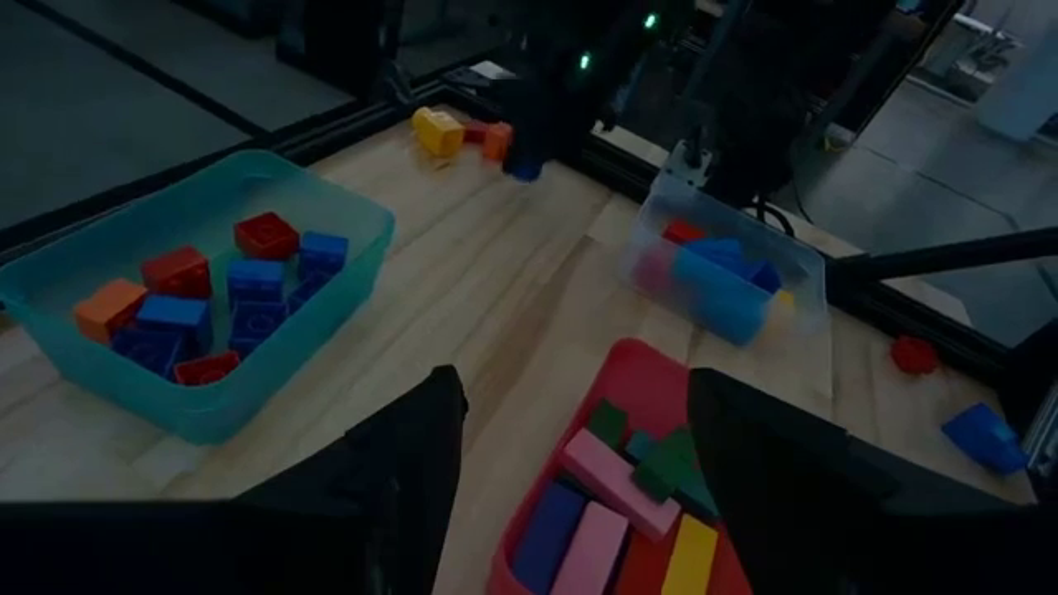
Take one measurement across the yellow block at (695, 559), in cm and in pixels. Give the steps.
True size ≈ 2.5 cm
Edges: (671, 553), (711, 564)
Size in pixels = √((711 − 671)² + (564 − 553)²) = 41 px
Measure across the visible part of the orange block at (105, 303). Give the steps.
True size ≈ 2.5 cm
Edges: (94, 292), (126, 322)
Size in pixels = √((126 − 94)² + (322 − 292)²) = 44 px
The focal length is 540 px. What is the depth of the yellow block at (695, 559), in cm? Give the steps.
Distance = focal length × true size / size in pixels = 540 × 2.5 / 41 = 32.9 cm
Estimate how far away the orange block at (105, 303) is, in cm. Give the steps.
Distance = focal length × true size / size in pixels = 540 × 2.5 / 44 = 30.7 cm
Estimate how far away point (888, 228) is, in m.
2.957
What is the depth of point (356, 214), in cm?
38.4
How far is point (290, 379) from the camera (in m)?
0.336
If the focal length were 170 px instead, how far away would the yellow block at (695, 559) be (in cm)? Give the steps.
Distance = focal length × true size / size in pixels = 170 × 2.5 / 41 = 10.4 cm
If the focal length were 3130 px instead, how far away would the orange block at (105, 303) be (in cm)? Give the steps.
Distance = focal length × true size / size in pixels = 3130 × 2.5 / 44 = 177.8 cm
